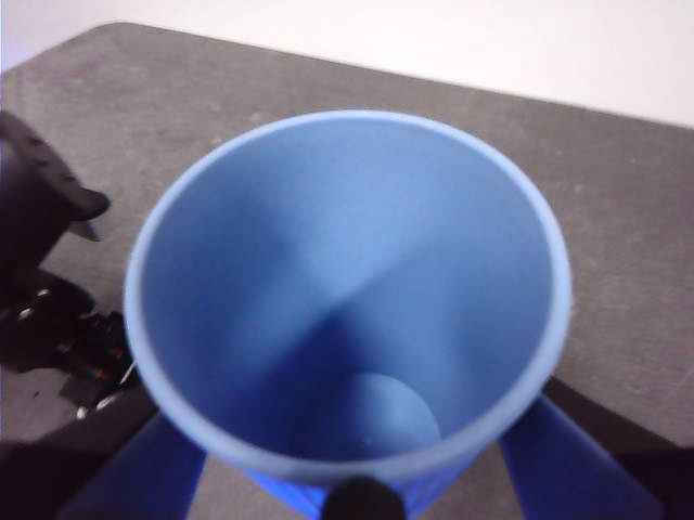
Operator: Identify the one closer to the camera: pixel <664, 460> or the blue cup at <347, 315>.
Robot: Pixel <664, 460>.
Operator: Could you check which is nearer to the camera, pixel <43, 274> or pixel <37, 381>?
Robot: Pixel <43, 274>.
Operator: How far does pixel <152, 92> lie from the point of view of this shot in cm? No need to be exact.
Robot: 74cm.
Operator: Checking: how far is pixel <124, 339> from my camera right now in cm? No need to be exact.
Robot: 35cm.
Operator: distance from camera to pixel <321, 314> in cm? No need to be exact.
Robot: 14cm.
